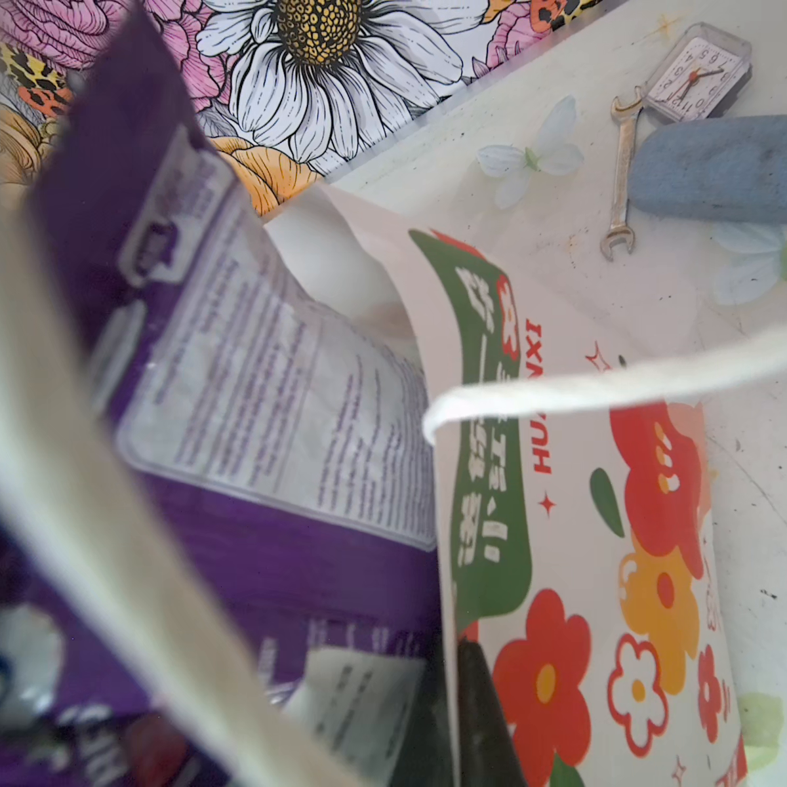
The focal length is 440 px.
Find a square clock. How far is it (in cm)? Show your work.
Position in the image: (697, 83)
Edges: (670, 54), (732, 100)
Size in pixels = √((732 - 670)² + (100 - 54)²) = 77 px
Actual size ≈ 6.2 cm
Distance from the camera = focal length × actual size / size in pixels = 440 × 6.2 / 77 = 35.4 cm
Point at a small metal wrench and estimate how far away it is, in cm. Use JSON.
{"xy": [622, 113], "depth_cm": 38.7}
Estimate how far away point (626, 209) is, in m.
0.37
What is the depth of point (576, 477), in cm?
14.8
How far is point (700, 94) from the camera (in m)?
0.34
